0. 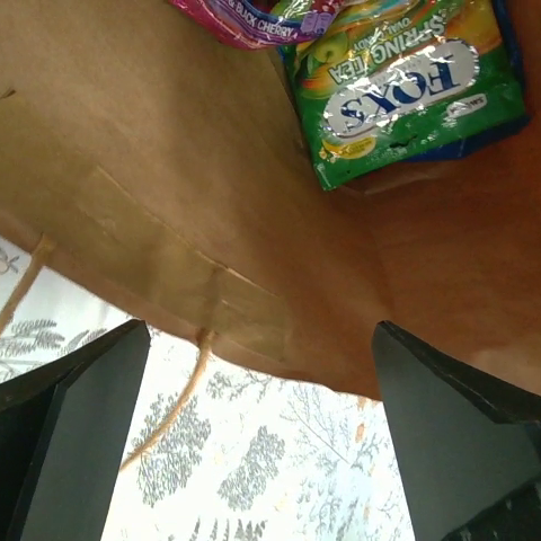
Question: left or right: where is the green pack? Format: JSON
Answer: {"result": "right"}

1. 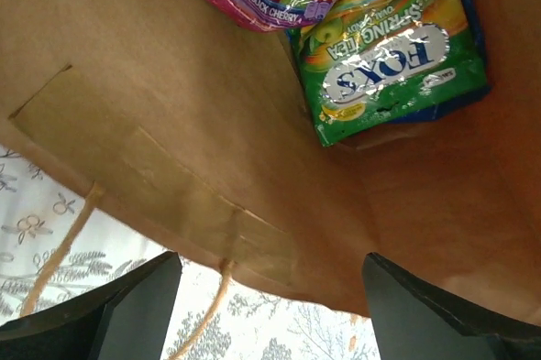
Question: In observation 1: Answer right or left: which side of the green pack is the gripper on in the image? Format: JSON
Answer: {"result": "left"}

